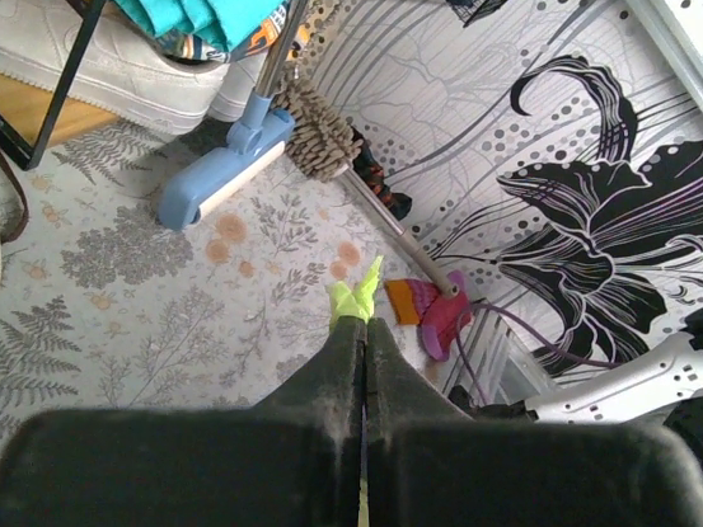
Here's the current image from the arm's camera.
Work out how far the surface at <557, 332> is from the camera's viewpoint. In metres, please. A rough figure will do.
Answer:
Roughly 0.89 m from the viewpoint.
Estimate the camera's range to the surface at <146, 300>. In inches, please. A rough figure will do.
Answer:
20 in or so.
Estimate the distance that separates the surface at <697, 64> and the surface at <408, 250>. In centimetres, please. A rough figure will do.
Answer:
About 46 cm, straight-line.
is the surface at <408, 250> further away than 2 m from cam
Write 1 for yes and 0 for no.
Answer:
0
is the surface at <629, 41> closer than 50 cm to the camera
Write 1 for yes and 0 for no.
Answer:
0
